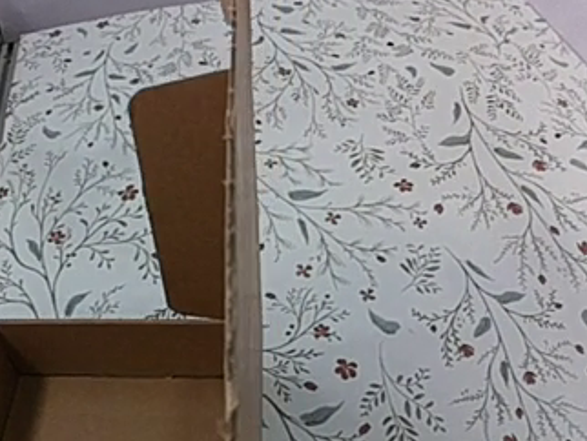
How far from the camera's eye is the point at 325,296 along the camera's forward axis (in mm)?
478

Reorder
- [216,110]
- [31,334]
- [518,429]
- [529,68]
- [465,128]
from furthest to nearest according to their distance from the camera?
1. [529,68]
2. [465,128]
3. [518,429]
4. [31,334]
5. [216,110]

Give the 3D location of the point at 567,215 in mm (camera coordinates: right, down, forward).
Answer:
(257, -9, 547)

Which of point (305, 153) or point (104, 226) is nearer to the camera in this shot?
point (104, 226)

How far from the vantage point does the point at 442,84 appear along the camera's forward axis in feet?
2.220

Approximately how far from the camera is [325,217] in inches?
21.02

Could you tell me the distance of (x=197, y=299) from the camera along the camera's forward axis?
0.366m

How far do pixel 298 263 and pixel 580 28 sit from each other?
0.525 m

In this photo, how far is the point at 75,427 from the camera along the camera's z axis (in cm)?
38.2

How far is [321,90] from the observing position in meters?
0.662

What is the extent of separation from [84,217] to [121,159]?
0.261 ft

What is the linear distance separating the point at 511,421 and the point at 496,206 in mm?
211

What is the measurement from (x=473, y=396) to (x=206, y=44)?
50.7cm

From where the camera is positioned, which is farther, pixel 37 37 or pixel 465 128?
pixel 37 37

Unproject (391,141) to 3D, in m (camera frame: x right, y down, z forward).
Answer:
(0.096, -0.078, 0.605)

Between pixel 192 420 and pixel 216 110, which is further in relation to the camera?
pixel 192 420

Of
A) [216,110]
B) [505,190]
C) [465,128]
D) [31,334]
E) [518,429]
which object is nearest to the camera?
[216,110]

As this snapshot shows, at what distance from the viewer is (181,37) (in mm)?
737

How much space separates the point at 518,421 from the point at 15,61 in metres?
0.685

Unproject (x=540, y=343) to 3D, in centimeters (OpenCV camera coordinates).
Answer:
(19.4, 9.1, 45.4)

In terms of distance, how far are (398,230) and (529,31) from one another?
1.410 ft

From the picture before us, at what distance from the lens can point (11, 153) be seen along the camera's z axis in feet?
1.937

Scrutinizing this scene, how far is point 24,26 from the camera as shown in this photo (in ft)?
2.662
